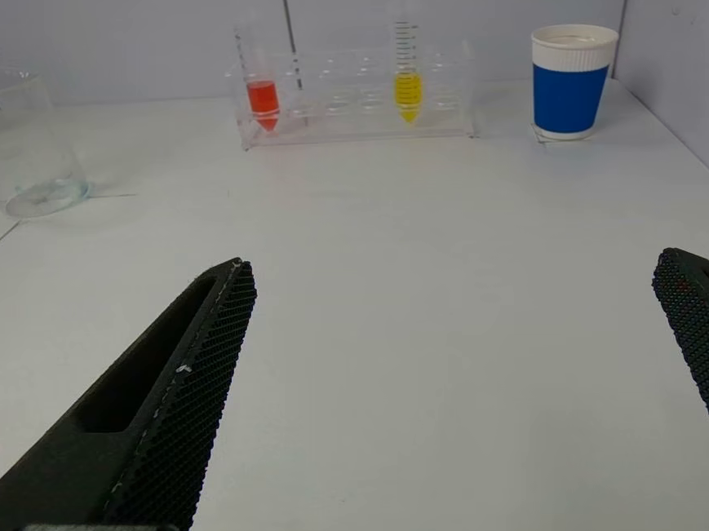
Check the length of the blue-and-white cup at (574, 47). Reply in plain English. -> Based on the photo, the length of the blue-and-white cup at (574, 47) is estimated at 0.109 m.
